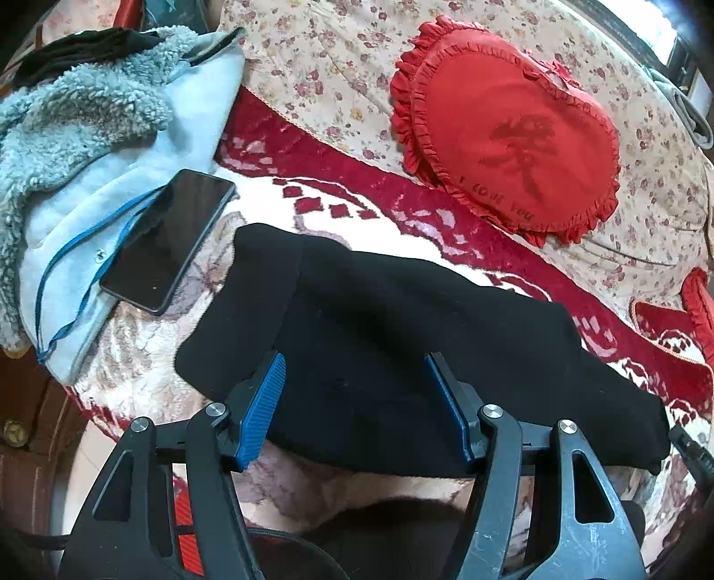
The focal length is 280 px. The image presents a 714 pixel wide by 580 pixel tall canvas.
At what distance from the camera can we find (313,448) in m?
0.12

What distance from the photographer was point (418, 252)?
0.797ft

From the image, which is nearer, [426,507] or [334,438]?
[334,438]

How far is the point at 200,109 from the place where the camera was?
24.0cm

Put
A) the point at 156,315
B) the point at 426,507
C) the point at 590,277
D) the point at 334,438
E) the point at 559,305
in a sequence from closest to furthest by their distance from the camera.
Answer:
the point at 334,438 < the point at 426,507 < the point at 156,315 < the point at 559,305 < the point at 590,277

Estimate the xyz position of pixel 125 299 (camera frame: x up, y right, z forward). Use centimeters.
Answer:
(-0.6, -18.5, 16.6)

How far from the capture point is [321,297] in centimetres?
16.8

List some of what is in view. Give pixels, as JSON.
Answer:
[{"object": "red patterned panel", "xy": [185, 540]}]

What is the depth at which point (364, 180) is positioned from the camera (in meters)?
0.32

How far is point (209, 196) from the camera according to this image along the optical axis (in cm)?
23.8

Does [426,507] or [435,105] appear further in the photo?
[435,105]

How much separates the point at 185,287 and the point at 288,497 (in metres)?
0.18

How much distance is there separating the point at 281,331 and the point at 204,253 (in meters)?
0.12

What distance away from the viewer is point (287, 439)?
118 millimetres

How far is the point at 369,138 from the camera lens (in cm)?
44.4

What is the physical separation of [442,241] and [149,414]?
0.986 feet

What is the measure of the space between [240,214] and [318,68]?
1.275ft

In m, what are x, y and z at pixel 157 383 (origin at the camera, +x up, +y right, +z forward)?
(-0.066, -0.143, 0.154)
